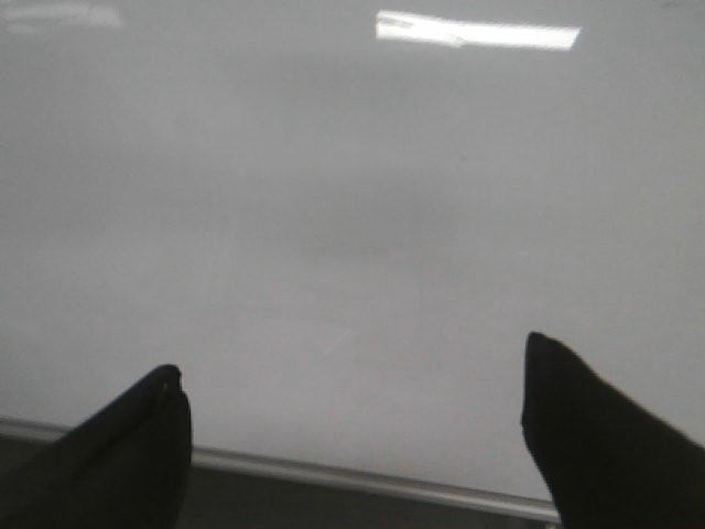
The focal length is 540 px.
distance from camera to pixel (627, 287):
321 millimeters
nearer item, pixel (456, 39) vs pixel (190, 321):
Pixel (456, 39)
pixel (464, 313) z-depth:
341 millimeters
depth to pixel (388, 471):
392 millimeters
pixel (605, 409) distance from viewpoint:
88 millimeters
